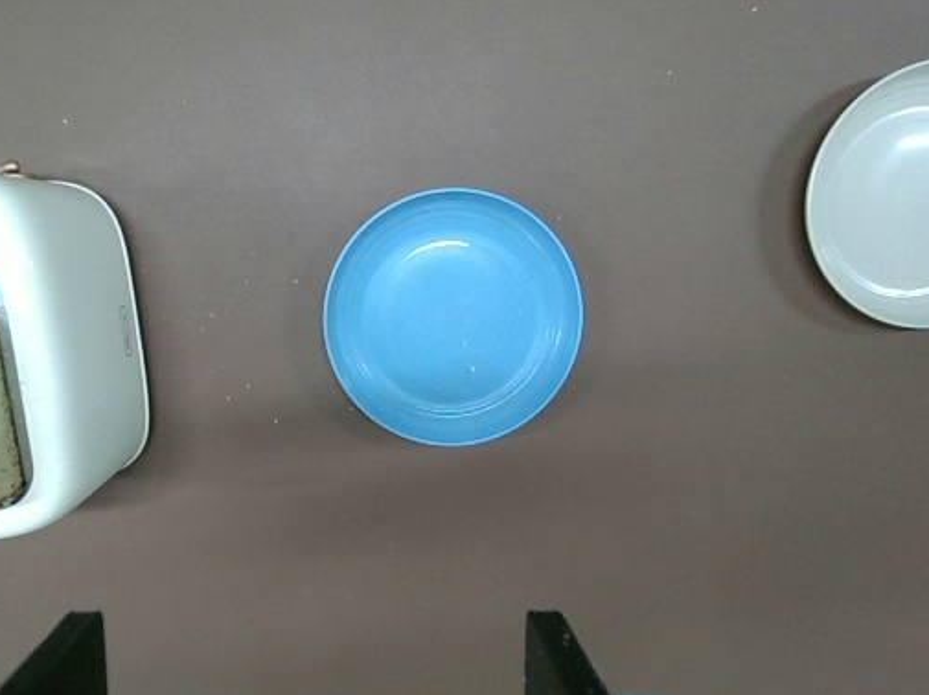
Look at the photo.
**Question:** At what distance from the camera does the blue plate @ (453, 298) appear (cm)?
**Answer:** Around 56.1 cm.

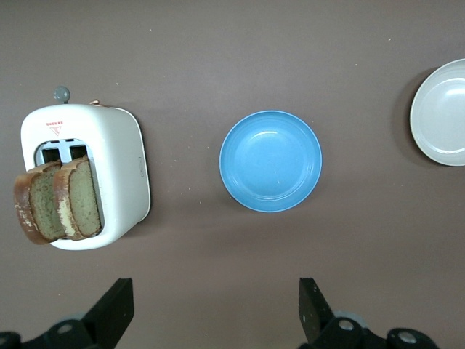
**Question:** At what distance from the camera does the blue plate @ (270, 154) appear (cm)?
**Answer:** Around 56.0 cm.

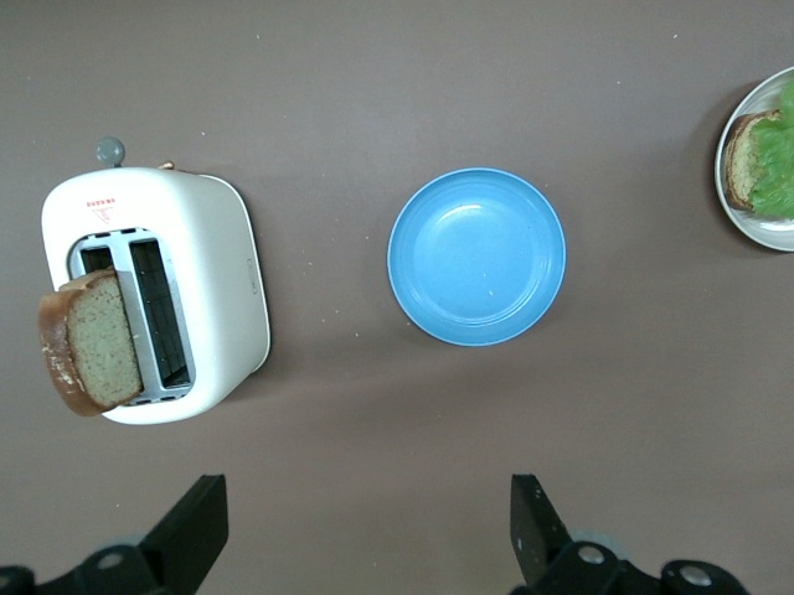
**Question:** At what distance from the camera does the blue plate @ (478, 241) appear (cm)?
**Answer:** Around 54.9 cm.

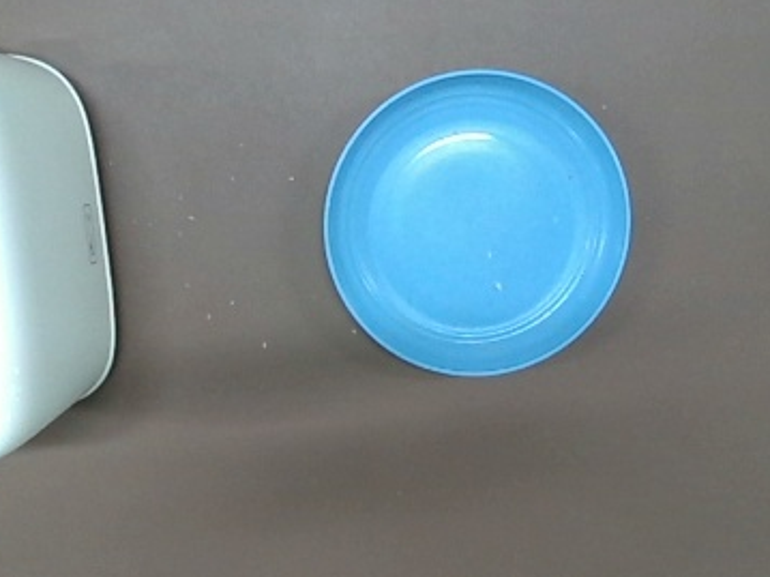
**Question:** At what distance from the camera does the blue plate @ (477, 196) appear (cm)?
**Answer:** Around 55.2 cm.

